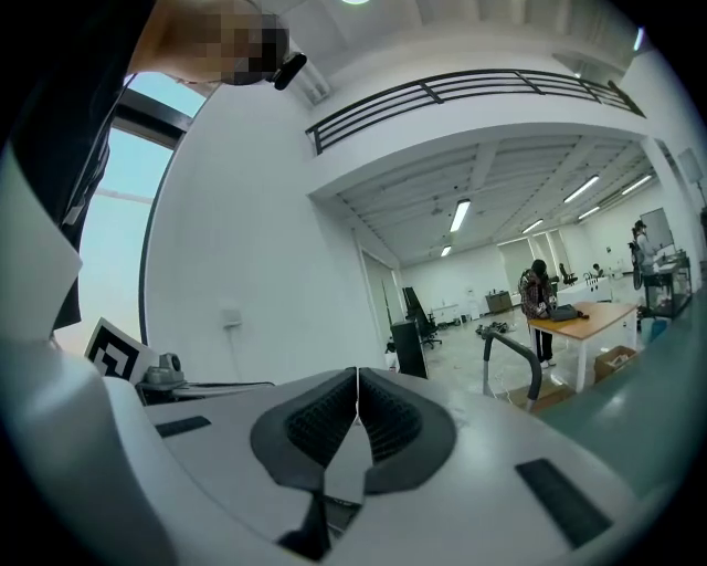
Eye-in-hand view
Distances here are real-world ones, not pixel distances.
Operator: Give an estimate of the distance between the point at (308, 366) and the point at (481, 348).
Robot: Close to 362.6cm.
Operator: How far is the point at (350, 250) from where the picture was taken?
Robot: I'd say 230.6cm.
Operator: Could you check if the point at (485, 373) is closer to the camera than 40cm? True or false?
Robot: false
